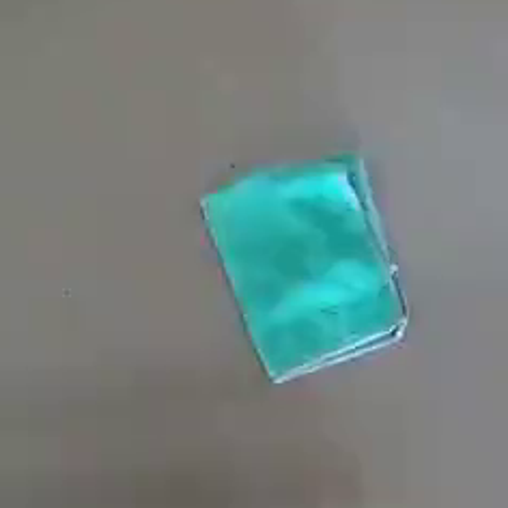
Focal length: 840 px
(1) Does a 20 centimeters opening suffice to grasp the green sponge across its width? Return a boolean.
Solution: True
(2) From where this photo was taken, how far away is the green sponge, in cm? Digits only.
Solution: 60.3
